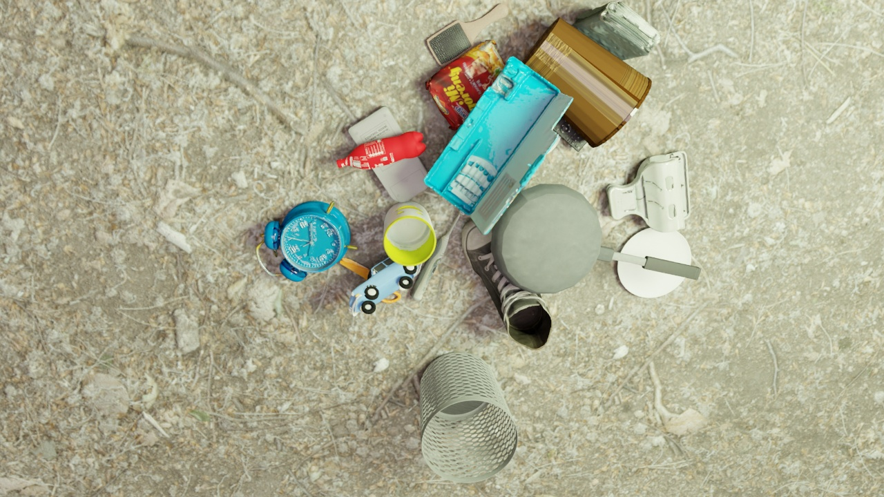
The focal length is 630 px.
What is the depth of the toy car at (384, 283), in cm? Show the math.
Opposite edges: (354, 316), (408, 265)
Actual size across the line of sight ~ 12.3 cm
Apparent size = sqrt((408 - 354)**2 + (316 - 265)**2) = 74 px
Depth = focal length * actual size / apparent size = 630 * 12.3 / 74 = 104.7 cm
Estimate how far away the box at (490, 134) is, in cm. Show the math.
Opposite edges: (547, 80), (456, 207)
Actual size across the line of sight ~ 22.9 cm
Apparent size = sqrt((547 - 456)**2 + (207 - 80)**2) = 156 px
Depth = focal length * actual size / apparent size = 630 * 22.9 / 156 = 92.5 cm
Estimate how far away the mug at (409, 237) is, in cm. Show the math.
Opposite edges: (409, 201), (409, 266)
Actual size across the line of sight ~ 10.6 cm
Apparent size = 266 - 201 = 65 px
Depth = focal length * actual size / apparent size = 630 * 10.6 / 65 = 102.7 cm
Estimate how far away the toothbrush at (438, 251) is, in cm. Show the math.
Opposite edges: (457, 214), (412, 300)
Actual size across the line of sight ~ 16.7 cm
Apparent size = sqrt((457 - 412)**2 + (300 - 214)**2) = 97 px
Depth = focal length * actual size / apparent size = 630 * 16.7 / 97 = 108.5 cm
